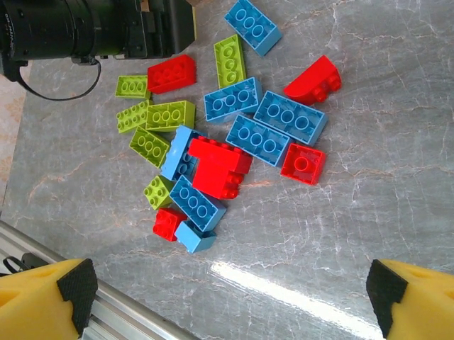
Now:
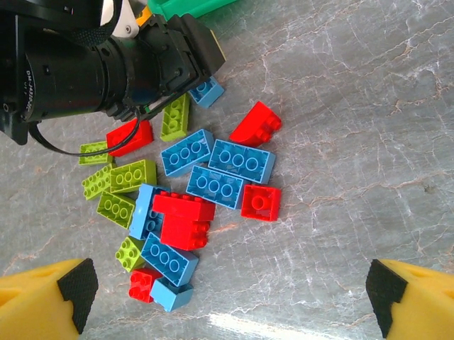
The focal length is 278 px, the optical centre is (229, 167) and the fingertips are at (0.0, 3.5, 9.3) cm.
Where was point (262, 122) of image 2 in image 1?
[322, 79]
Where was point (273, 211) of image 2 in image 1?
[315, 175]
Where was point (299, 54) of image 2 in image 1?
[377, 8]
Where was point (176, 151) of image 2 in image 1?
[220, 97]
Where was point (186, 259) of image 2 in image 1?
[216, 207]
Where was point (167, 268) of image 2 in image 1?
[194, 213]
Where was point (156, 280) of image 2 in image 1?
[182, 221]
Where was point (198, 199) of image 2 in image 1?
[237, 150]
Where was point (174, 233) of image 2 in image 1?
[206, 180]
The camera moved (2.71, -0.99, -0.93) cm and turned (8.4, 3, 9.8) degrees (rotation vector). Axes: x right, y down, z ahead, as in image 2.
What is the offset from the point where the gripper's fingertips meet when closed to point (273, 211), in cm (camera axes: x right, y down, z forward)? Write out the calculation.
Same point in image 1: (315, 175)
Lens distortion: small
Without the rotation = (315, 175) rotated by (-8.4, -3, -9.8) degrees = (304, 202)
Disparity in x = 304 − 273 = 31 px
Pixels from centre = 304 − 229 = 75 px
Depth = (focal length × move right − pixels from centre × move ahead) ÷ disparity = (278 × 2.71 − 75 × (-0.93)) ÷ 31 = (753.38 − (-69.75)) ÷ 31 = 823.13 ÷ 31 = 26.6 cm
Right of the camera = (x − centre x) × depth ÷ focal length = (273 − 229) × 26.6 ÷ 278 = 4.2 cm
Down from the camera = (y − centre y) × depth ÷ focal length = (211 − 167) × 26.6 ÷ 278 = 4.2 cm
Offset = (right, down, depth) − fingertips = (4.2, 4.2, 26.6) − (0.0, 3.5, 9.3) = (4.2, 0.7, 17.3) cm
Is that point where the fingertips would close? no
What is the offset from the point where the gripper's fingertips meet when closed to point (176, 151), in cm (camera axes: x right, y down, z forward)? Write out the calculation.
Same point in image 1: (220, 97)
Lens distortion: small
Without the rotation = (220, 97) rotated by (-8.4, -3, -9.8) degrees = (198, 142)
Disparity in x = 198 − 176 = 22 px
Pixels from centre = 198 − 229 = -31 px
Depth = (focal length × move right − pixels from centre × move ahead) ÷ disparity = (278 × 2.71 − (-31) × (-0.93)) ÷ 22 = (753.38 − 28.83) ÷ 22 = 724.55 ÷ 22 = 32.9 cm
Right of the camera = (x − centre x) × depth ÷ focal length = (176 − 229) × 32.9 ÷ 278 = -6.3 cm
Down from the camera = (y − centre y) × depth ÷ focal length = (151 − 167) × 32.9 ÷ 278 = -1.9 cm
Offset = (right, down, depth) − fingertips = (-6.3, -1.9, 32.9) − (0.0, 3.5, 9.3) = (-6.3, -5.4, 23.6) cm
Is that point where the fingertips would close? no
